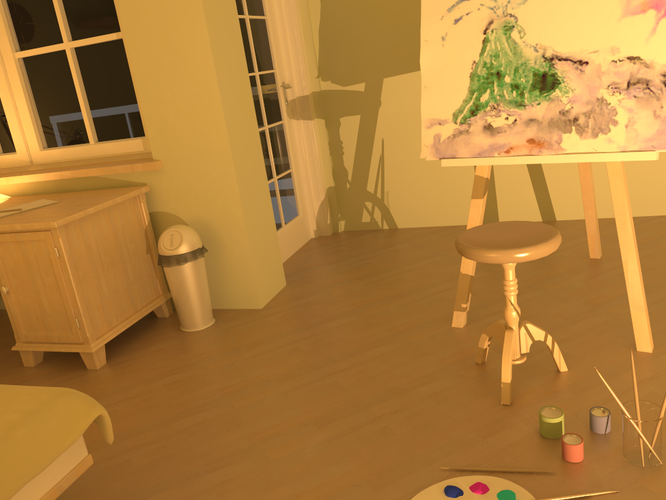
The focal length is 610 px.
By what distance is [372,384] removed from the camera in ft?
7.64

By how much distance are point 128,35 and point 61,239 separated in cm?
107

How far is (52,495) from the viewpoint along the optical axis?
64.8 inches

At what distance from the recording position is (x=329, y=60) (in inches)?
161

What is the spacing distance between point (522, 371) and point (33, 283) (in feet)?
7.05

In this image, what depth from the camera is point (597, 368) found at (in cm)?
220

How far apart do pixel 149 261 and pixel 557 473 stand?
228 cm

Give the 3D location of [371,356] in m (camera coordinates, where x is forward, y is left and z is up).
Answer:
(2.55, -0.16, -0.44)

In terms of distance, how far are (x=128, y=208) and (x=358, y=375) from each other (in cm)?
150

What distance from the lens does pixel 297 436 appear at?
2.07 meters

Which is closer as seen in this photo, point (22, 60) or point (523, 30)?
point (523, 30)

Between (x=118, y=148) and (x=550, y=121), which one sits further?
(x=118, y=148)

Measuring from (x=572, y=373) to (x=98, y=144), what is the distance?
2.69 meters

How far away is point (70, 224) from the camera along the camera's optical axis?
2.71m

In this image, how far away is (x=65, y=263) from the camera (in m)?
2.66

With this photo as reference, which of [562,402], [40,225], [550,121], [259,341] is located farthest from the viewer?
[259,341]

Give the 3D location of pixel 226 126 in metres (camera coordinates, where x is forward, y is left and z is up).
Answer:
(2.96, 0.52, 0.60)

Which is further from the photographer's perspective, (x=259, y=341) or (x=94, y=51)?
(x=94, y=51)

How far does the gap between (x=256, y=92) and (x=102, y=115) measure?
0.91 metres

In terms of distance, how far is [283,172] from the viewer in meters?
4.04

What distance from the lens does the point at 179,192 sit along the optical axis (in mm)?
3165

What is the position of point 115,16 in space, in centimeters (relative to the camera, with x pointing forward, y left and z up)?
(312, 113, 120)

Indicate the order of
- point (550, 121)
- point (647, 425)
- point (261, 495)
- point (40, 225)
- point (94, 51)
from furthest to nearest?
point (94, 51) → point (40, 225) → point (550, 121) → point (261, 495) → point (647, 425)
